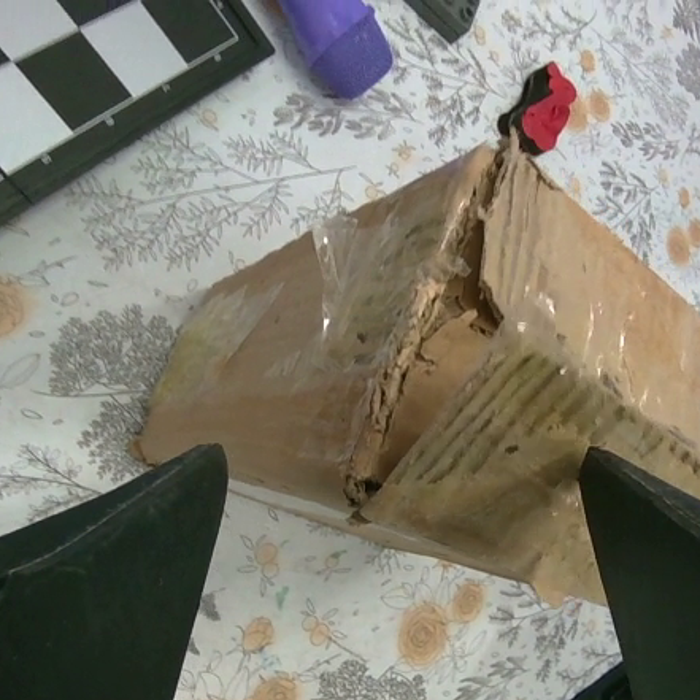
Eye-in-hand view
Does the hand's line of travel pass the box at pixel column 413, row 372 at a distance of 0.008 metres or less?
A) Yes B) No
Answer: B)
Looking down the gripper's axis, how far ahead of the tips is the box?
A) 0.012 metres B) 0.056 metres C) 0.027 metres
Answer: A)
